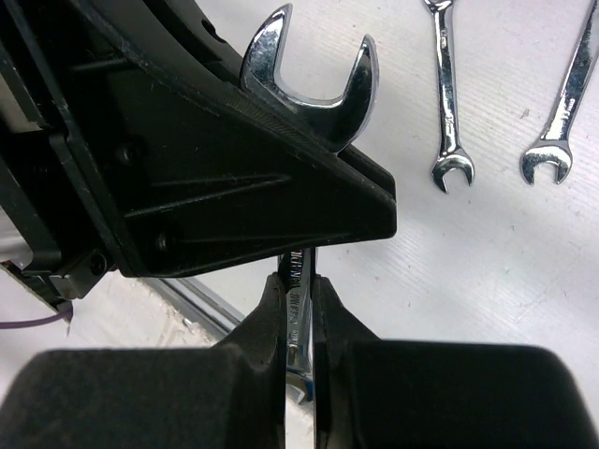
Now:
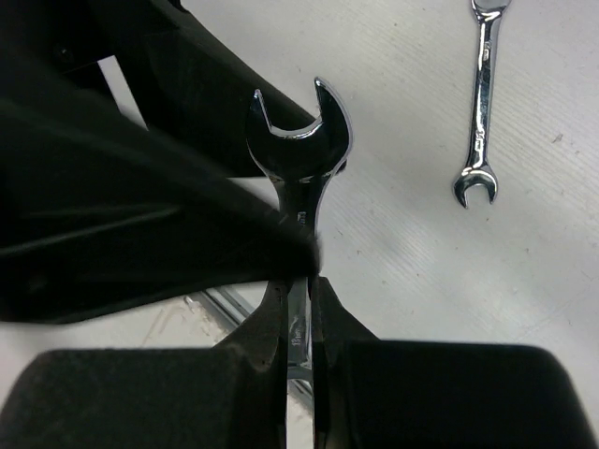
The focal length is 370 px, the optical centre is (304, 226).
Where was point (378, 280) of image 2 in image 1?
[371, 277]
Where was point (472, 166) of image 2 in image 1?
[446, 151]
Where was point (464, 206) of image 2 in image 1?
[444, 191]
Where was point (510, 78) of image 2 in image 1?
[470, 61]
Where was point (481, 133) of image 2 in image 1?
[450, 118]
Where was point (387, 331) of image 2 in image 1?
[387, 328]
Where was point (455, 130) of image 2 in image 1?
[425, 119]
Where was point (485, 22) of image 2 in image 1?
[438, 11]
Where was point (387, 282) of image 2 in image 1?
[380, 278]
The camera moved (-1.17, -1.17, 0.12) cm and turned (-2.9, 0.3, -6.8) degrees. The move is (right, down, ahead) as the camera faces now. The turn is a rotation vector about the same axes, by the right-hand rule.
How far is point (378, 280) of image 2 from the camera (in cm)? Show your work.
Same point in image 1: (371, 277)
Lens distortion: small
Without the rotation = (371, 277) rotated by (2.9, -0.3, 6.8) degrees = (363, 265)
Disparity in x = 363 - 378 = -15 px
Pixels from centre = 363 - 304 = 59 px
Depth = (focal length × move right - pixels from centre × move ahead) / disparity = (370 × (-1.17) - 59 × 0.12) / (-15) = (-432.9 - 7.08) / (-15) = -439.98 / (-15) = 29.3 cm
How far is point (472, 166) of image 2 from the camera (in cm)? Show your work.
Same point in image 1: (446, 151)
Lens distortion: small
Without the rotation = (446, 151) rotated by (2.9, -0.3, 6.8) degrees = (454, 149)
Disparity in x = 454 - 472 = -18 px
Pixels from centre = 454 - 304 = 150 px
Depth = (focal length × move right - pixels from centre × move ahead) / disparity = (370 × (-1.17) - 150 × 0.12) / (-18) = (-432.9 - 18) / (-18) = -450.9 / (-18) = 25.0 cm
